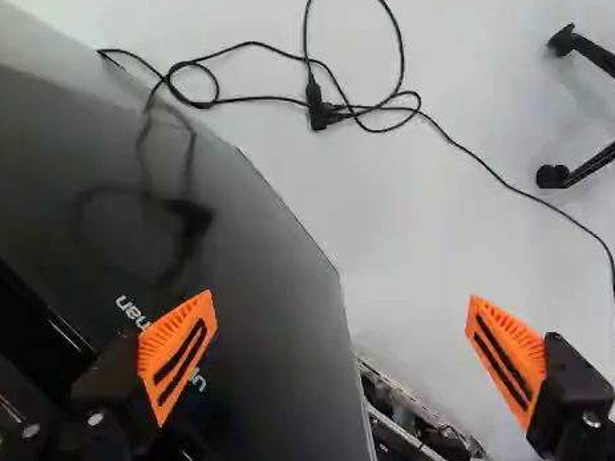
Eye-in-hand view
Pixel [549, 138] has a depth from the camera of 87.2 centimetres.
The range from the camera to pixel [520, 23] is 83.0 centimetres.
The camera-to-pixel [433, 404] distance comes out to 99.0 centimetres.
